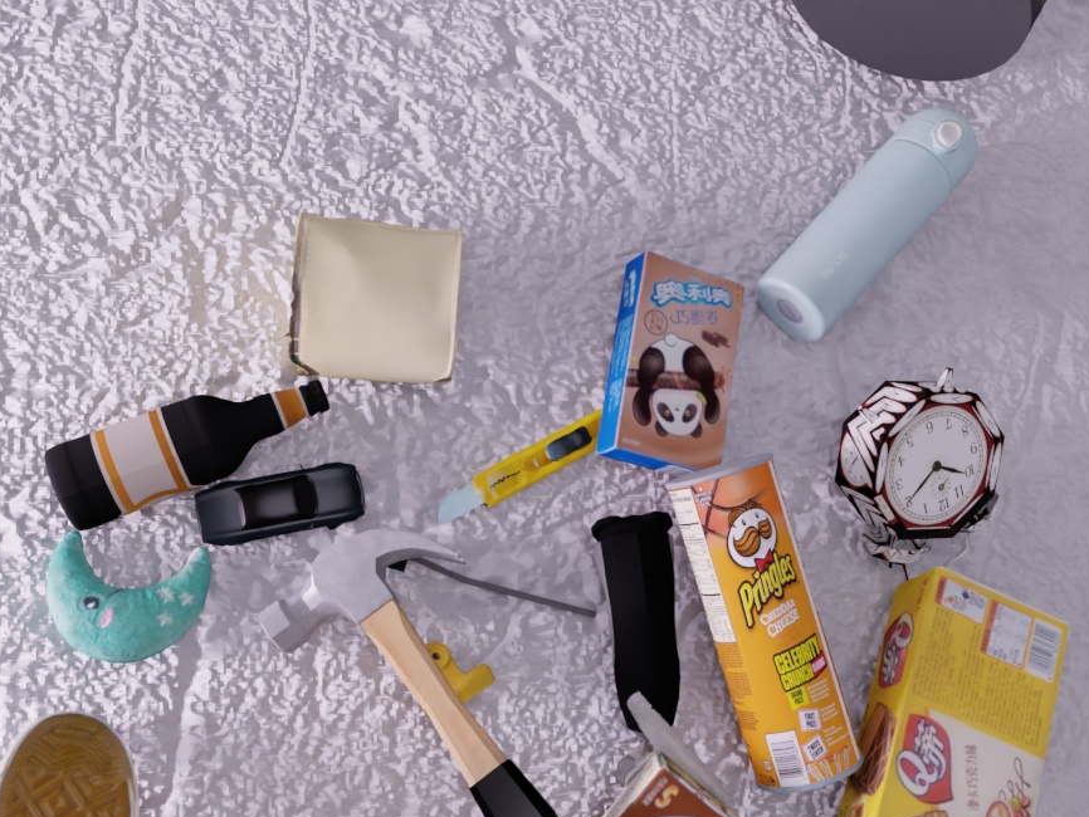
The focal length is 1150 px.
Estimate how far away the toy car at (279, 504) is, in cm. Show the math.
Edge pixels: (197, 520), (363, 491)
True span across the line of sight ≈ 11.4 cm
Span in the image = √((363 - 197)² + (520 - 491)²) = 169 px
Distance from the camera = focal length × true span / span in the image = 1150 × 11.4 / 169 = 77.6 cm
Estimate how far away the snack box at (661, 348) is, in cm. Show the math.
Edge pixels: (688, 265), (655, 470)
True span across the line of sight ≈ 15.1 cm
Span in the image = √((688 - 655)² + (470 - 265)²) = 208 px
Distance from the camera = focal length × true span / span in the image = 1150 × 15.1 / 208 = 83.5 cm
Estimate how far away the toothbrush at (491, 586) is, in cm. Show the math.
Edge pixels: (393, 562), (595, 611)
True span across the line of sight ≈ 14.5 cm
Span in the image = √((595 - 393)² + (611 - 562)²) = 208 px
Distance from the camera = focal length × true span / span in the image = 1150 × 14.5 / 208 = 80.2 cm
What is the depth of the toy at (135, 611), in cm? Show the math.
Edge pixels: (46, 594), (207, 594)
True span across the line of sight ≈ 10.6 cm
Span in the image = 207 - 46 = 161 px
Distance from the camera = focal length × true span / span in the image = 1150 × 10.6 / 161 = 75.7 cm
